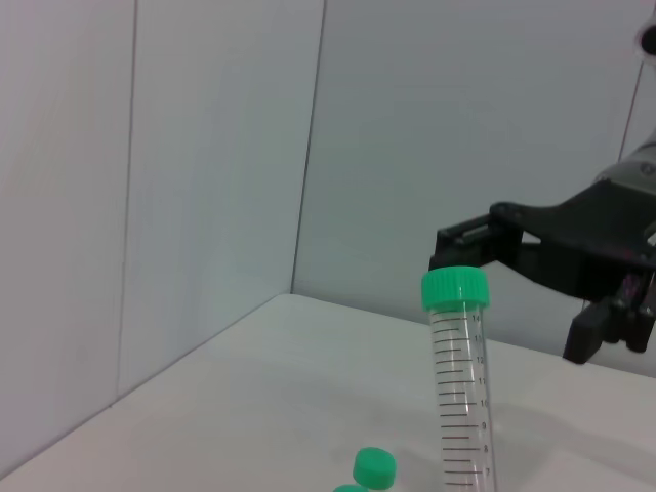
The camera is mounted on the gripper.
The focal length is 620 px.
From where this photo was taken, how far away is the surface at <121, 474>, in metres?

0.456

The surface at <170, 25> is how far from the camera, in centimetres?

49.8

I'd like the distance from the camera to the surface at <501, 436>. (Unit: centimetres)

58.2

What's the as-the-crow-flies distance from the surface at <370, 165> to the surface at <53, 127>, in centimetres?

47.5

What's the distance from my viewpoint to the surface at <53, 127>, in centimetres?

40.9

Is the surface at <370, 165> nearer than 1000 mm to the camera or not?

yes

